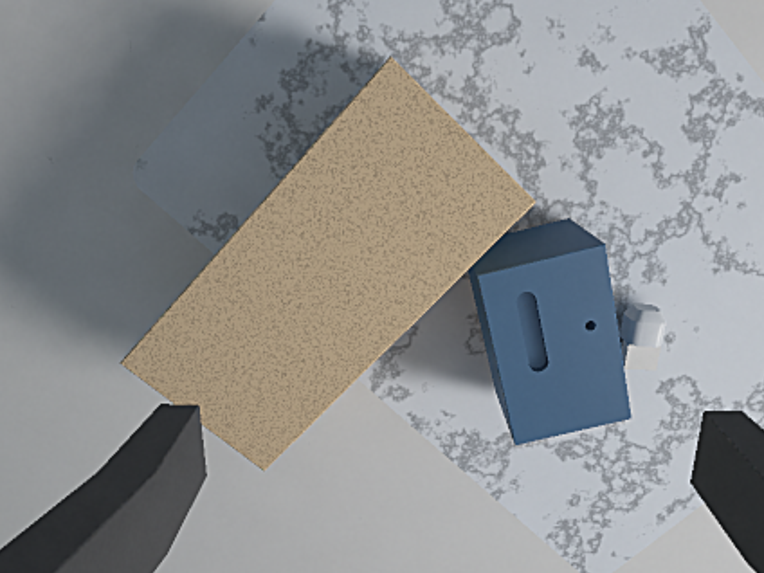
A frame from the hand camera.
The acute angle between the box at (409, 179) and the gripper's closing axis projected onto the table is 47°.
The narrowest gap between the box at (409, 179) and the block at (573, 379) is 0.5 in.
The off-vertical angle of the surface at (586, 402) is 90°.
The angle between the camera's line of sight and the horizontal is 72°.
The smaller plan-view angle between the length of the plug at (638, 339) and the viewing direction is 2°.
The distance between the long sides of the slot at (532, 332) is 0.4 in.
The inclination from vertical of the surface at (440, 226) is 90°.
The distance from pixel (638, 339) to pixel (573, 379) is 2.6 in.
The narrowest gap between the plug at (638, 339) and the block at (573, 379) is 0.5 in.
